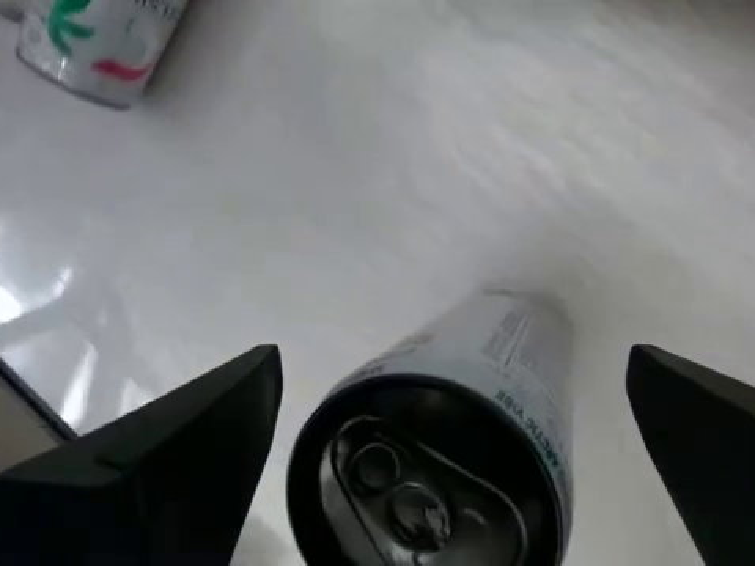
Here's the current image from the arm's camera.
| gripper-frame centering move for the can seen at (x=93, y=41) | left 162 millimeters; up 78 millimeters |
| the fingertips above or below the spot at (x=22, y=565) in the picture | above |
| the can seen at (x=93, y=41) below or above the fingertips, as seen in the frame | above |
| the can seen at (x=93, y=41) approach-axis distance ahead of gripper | 169 millimeters |
